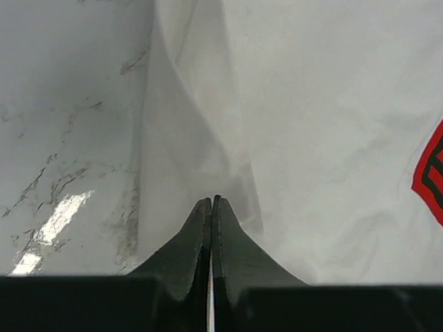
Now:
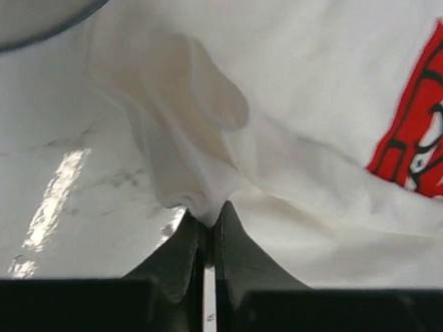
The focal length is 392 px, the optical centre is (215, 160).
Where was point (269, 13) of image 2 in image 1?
out of view
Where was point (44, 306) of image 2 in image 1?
on the gripper
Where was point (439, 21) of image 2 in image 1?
out of view
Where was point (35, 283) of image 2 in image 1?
on the gripper
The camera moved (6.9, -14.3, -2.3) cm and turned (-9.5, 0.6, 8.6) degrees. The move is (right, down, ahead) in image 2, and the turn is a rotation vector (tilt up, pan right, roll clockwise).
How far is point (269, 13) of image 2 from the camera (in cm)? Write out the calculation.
Match in image 1: out of view, so can't triangulate
Estimated depth ≈ 19.9 cm
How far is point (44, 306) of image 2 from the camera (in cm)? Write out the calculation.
Match in image 1: it moves with the camera, so can't triangulate
Estimated depth ≈ 3.2 cm
